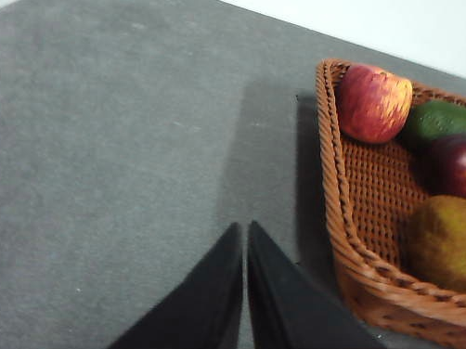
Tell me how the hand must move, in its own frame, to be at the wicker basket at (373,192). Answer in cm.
You'd move 10.6 centimeters right, 9.9 centimeters down and 20.8 centimeters forward.
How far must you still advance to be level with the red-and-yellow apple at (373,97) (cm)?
About 26.0 centimeters, forward only.
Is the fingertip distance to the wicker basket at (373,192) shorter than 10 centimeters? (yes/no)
no
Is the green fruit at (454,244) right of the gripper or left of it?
Pretty sure it's right.
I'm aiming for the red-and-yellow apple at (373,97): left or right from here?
It's right for the red-and-yellow apple at (373,97).
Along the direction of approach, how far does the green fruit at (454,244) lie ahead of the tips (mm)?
About 114 millimeters.
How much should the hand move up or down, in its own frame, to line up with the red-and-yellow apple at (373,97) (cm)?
Go 3.2 centimeters down.
